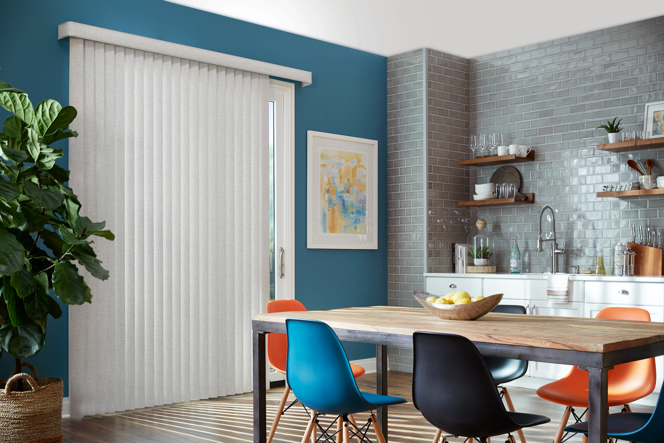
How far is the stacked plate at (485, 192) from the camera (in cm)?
569.5
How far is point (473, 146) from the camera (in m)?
5.879
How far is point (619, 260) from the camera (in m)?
4.848
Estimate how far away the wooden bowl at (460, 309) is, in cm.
263.1
